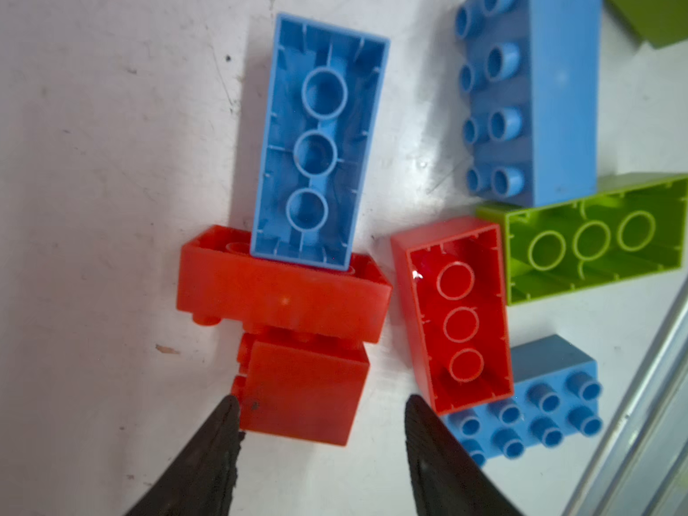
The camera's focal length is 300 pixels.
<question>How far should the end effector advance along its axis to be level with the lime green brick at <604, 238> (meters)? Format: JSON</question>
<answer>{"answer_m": 0.029}</answer>
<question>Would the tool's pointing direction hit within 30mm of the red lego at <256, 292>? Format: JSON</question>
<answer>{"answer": false}</answer>
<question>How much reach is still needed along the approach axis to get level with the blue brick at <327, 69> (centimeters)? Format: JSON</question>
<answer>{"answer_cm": 3.5}</answer>
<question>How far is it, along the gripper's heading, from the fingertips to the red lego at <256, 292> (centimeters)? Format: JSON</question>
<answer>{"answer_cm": 1.3}</answer>
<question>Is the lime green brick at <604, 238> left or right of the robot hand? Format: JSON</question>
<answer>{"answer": "right"}</answer>
